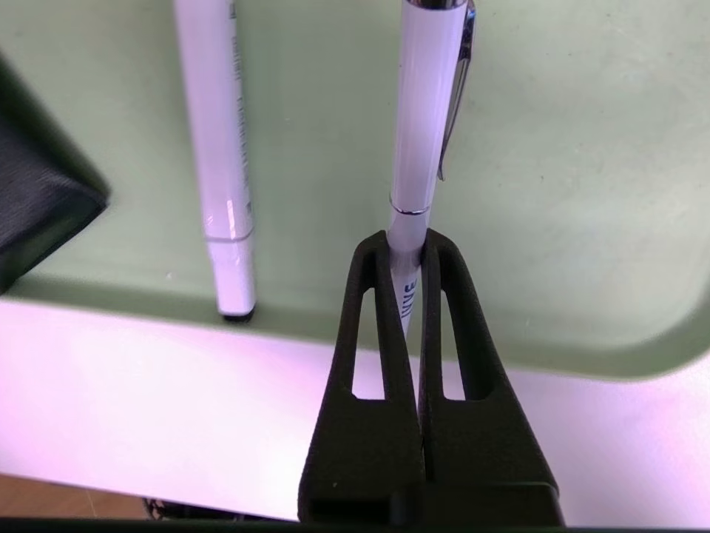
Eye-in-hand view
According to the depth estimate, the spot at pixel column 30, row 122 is 16 centimeters from the camera.
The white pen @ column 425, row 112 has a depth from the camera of 9 centimeters.
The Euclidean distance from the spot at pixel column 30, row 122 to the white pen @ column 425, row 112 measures 14 centimeters.
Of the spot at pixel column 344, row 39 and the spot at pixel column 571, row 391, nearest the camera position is the spot at pixel column 344, row 39.
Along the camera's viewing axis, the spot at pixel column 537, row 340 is 19 centimeters out.
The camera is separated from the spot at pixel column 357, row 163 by 16 centimeters.
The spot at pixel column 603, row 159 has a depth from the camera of 15 centimeters.
